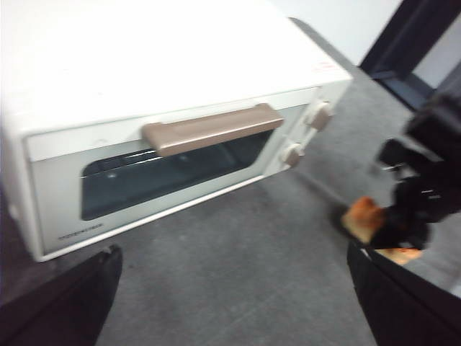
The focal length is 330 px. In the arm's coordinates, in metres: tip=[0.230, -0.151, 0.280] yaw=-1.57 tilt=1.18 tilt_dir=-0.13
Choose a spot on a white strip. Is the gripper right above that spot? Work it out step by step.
White strip: pixel (114, 232)
Spot straight below the gripper: below the image
Offset right in the image ≈ -0.071 m
Offset up in the image ≈ 0.142 m
Image right, in the arm's axes = (cos(yaw), sin(yaw)) = (cos(-1.57), sin(-1.57)) = (0.001, -1.000)
Image up, in the arm's axes = (-sin(yaw), cos(yaw)) = (1.000, 0.001)
Move = offset right · image right + offset up · image up = -0.071 · (0.001, -1.000) + 0.142 · (1.000, 0.001) = (0.142, 0.071) m
Goal = tip + move = (0.230, -0.151) + (0.142, 0.071) = (0.372, -0.080) m
Length of the move = √(0.142² + 0.071²) = 0.159 m
Lined up (within 0.02 m)? 0.159 ≥ 0.02, so no
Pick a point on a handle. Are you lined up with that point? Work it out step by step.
Handle: pixel (171, 138)
Spot straight below the gripper: below the image
Offset right in the image ≈ -0.033 m
Offset up in the image ≈ 0.123 m
Image right, in the arm's axes = (cos(yaw), sin(yaw)) = (cos(-1.57), sin(-1.57)) = (0.001, -1.000)
Image up, in the arm's axes = (-sin(yaw), cos(yaw)) = (1.000, 0.001)
Move = offset right · image right + offset up · image up = -0.033 · (0.001, -1.000) + 0.123 · (1.000, 0.001) = (0.123, 0.033) m
Goal = tip + move = (0.230, -0.151) + (0.123, 0.033) = (0.353, -0.118) m
Length of the move = √(0.123² + 0.033²) = 0.127 m
Lined up (within 0.02 m)? 0.127 ≥ 0.02, so no
